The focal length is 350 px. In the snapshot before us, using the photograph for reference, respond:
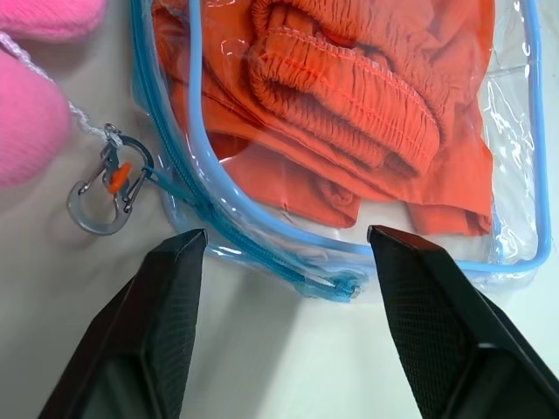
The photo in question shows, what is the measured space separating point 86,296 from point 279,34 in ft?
0.297

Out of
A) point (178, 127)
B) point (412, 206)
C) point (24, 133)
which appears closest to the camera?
point (24, 133)

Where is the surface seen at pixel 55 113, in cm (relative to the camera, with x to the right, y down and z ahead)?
(-5.0, -2.2, 7.7)

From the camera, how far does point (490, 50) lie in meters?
0.171

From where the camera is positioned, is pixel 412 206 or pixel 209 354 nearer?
pixel 209 354

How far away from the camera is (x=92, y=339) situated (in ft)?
0.206

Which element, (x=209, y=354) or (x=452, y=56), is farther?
(x=452, y=56)

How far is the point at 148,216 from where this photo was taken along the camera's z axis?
103mm

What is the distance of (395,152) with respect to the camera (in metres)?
0.128

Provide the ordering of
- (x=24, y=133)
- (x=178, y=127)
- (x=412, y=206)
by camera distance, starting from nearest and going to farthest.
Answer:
1. (x=24, y=133)
2. (x=178, y=127)
3. (x=412, y=206)

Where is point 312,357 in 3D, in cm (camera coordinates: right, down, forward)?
(1.2, 5.0, 11.6)

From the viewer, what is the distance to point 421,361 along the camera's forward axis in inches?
2.83

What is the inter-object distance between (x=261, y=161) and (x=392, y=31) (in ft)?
0.226

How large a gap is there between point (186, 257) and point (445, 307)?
0.059 metres

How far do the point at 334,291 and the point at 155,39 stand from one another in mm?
101

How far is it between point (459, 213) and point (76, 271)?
0.151 meters

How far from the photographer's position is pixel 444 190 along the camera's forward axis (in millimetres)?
151

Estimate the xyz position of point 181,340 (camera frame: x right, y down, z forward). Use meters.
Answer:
(-0.021, 0.030, 0.078)

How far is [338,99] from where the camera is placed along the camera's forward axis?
10.8 cm

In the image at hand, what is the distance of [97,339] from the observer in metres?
0.062

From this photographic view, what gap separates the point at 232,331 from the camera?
0.353 feet

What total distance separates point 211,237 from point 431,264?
65 millimetres

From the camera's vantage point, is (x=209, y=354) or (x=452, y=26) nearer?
(x=209, y=354)
